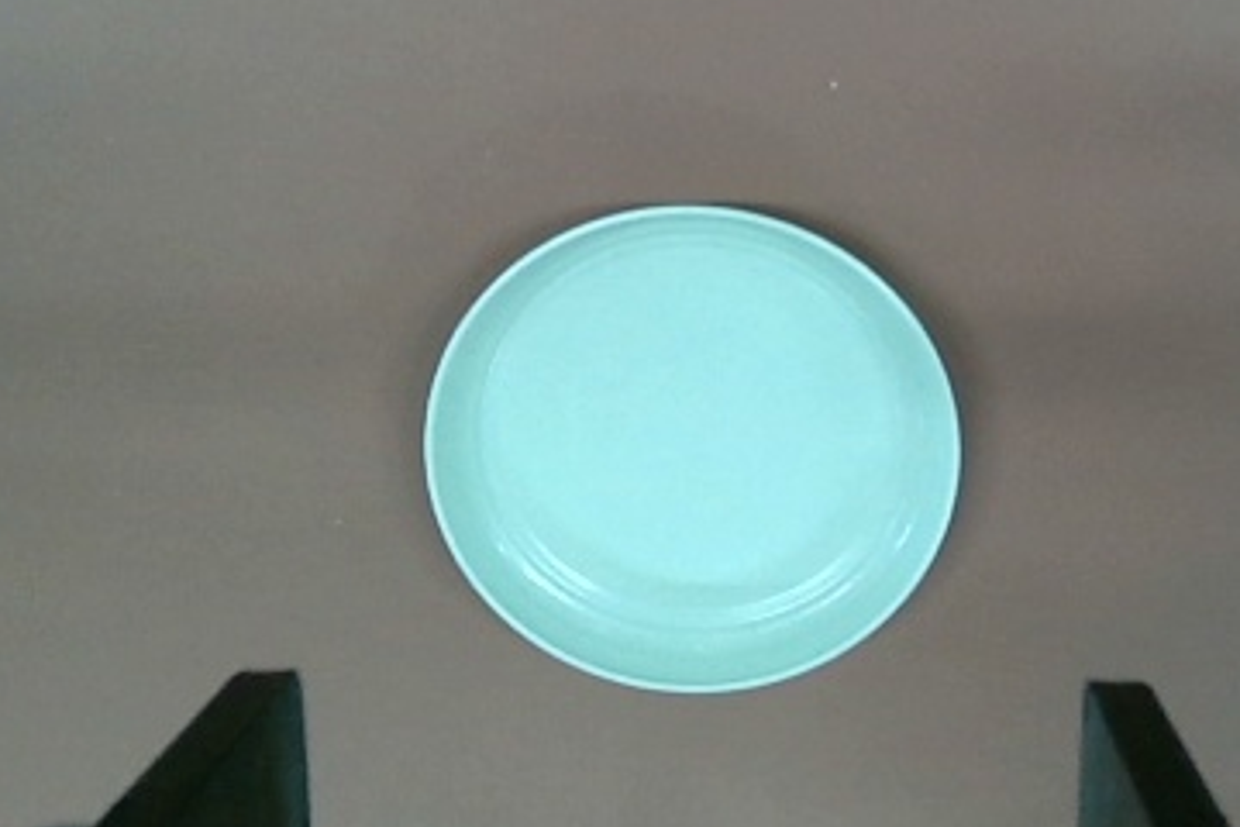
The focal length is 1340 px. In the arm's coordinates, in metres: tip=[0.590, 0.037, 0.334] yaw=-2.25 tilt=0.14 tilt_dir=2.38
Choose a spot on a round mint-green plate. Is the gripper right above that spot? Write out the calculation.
Round mint-green plate: at (690, 418)
Where the gripper would land: (764, 159)
Gap right in the image ≈ -0.030 m
Gap up in the image ≈ -0.101 m
Image right, in the arm's axes = (cos(yaw), sin(yaw)) = (cos(-2.25), sin(-2.25)) = (-0.628, -0.778)
Image up, in the arm's axes = (-sin(yaw), cos(yaw)) = (0.778, -0.628)
Move = gap right * image right + gap up * image up = -0.030 * (-0.628, -0.778) + (-0.101) * (0.778, -0.628) = (-0.060, 0.087) m
Goal = tip + move = (0.590, 0.037) + (-0.060, 0.087) = (0.530, 0.124) m
Length of the move = sqrt((-0.060)^2 + 0.087^2) = 0.106 m
Lined up (within 0.02 m)? 0.106 >= 0.02, so no
